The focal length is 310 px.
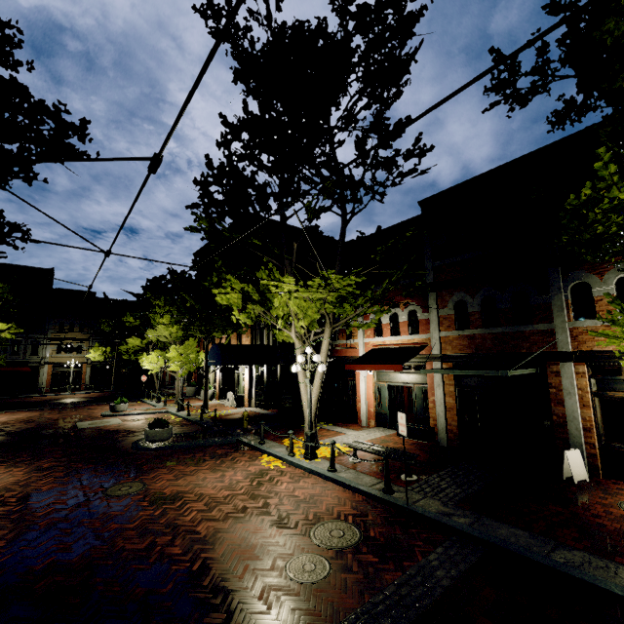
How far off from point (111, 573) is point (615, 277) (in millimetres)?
13096

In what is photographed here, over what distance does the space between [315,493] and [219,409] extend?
14919 millimetres

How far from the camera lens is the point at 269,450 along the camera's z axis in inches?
444

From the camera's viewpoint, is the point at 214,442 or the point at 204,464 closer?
the point at 204,464

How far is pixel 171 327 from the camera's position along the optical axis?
22.7 metres

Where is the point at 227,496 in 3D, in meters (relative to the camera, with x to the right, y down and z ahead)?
(-2.14, 4.69, 7.92)

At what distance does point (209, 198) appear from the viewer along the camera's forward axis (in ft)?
41.9

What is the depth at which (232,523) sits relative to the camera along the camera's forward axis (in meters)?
6.64

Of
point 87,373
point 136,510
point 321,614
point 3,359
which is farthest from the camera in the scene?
point 87,373

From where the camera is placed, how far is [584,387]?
8.80m

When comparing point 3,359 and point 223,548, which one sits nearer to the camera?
point 223,548

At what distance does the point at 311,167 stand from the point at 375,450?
979 cm

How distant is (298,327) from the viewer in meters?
11.5

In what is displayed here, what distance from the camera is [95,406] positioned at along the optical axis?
24594 mm

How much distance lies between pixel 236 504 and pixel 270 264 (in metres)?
7.00

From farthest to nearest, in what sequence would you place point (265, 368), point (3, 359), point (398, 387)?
point (3, 359), point (265, 368), point (398, 387)

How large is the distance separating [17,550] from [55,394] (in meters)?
34.7

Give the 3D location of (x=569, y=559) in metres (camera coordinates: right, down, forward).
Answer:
(4.19, 4.02, 5.07)

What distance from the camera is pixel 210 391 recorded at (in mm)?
25625

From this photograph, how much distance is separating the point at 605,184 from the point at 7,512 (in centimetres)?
1334

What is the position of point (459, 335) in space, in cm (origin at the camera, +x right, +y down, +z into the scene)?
(555, 90, 1172)

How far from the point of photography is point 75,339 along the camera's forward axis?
3825cm
